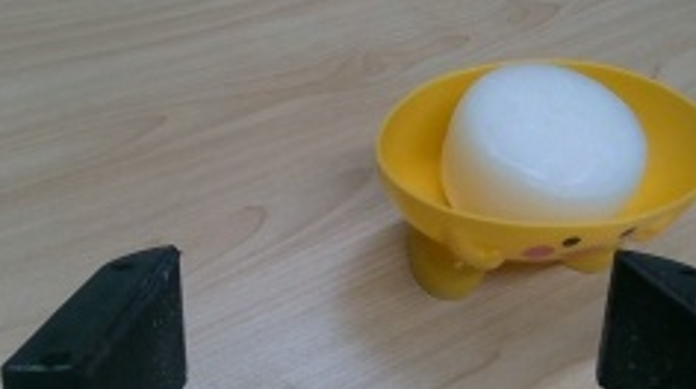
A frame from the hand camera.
Question: Is a finger opening of 4.1 cm too small for the white ball? Return JSON.
Answer: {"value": true}

Question: What should the robot do to move the white ball seen at 544,145 to where the yellow bowl seen at 461,246 is? Give the distances along the camera's left/right, up/down and forward/back. Report lengths in cm. Positive means right and up and forward. Return JSON.
Answer: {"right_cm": -2.5, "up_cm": -3.2, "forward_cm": 0.4}

